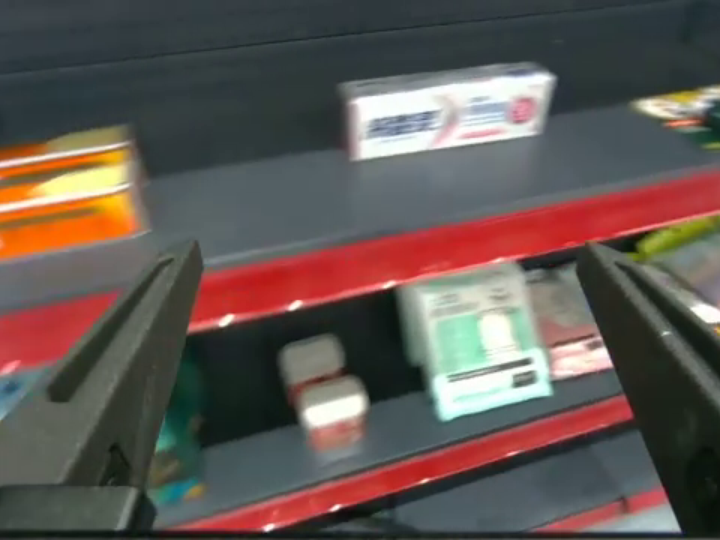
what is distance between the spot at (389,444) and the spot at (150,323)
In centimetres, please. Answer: ~63.9 centimetres
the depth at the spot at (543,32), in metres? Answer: ~0.647 metres
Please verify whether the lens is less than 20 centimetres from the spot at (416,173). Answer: Nope
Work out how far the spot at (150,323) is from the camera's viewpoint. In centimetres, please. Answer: ~9.7 centimetres
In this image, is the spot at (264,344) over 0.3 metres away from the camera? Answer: Yep
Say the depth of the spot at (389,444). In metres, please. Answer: ~0.685 metres
